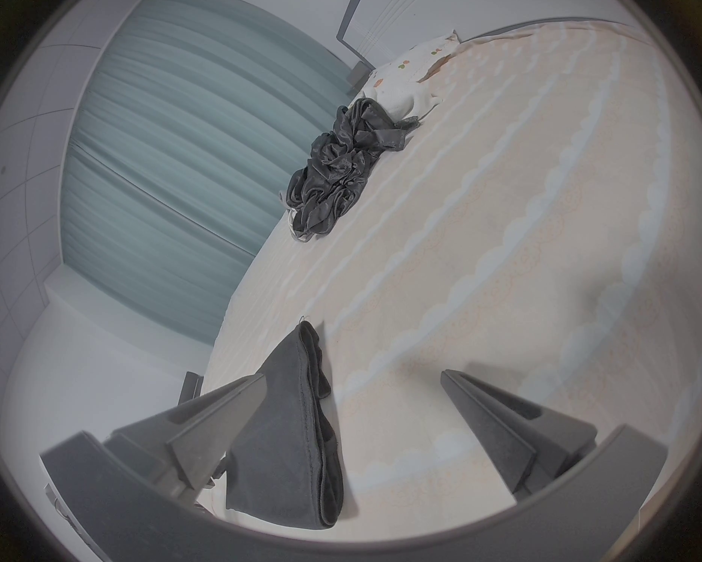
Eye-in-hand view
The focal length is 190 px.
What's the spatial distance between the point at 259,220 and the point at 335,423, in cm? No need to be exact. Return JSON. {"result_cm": 168}
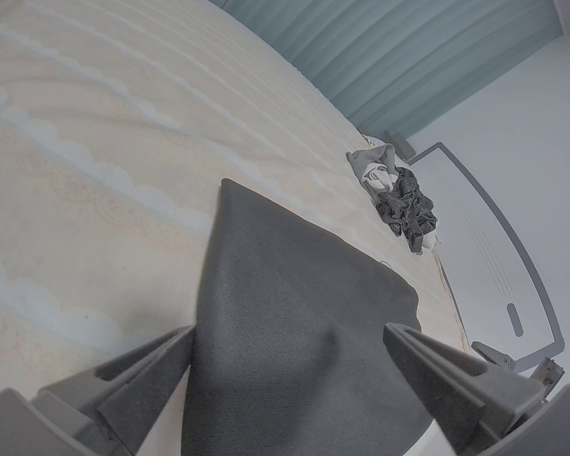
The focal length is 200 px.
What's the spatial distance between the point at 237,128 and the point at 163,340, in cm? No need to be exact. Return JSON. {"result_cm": 20}
